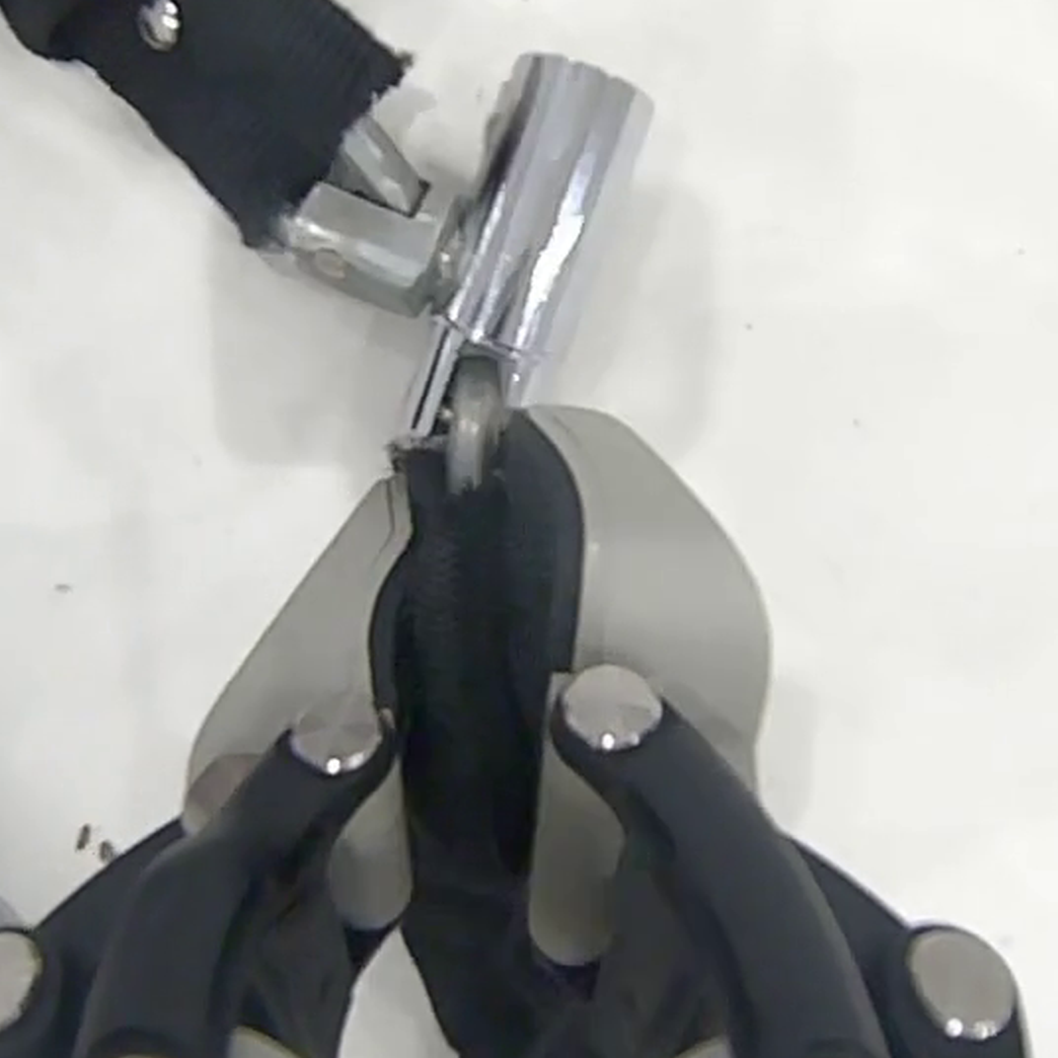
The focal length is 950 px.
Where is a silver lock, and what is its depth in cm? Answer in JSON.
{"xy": [496, 259], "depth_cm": 11.3}
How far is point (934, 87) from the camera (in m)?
0.123
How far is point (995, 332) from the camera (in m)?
0.128
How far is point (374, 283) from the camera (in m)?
0.118
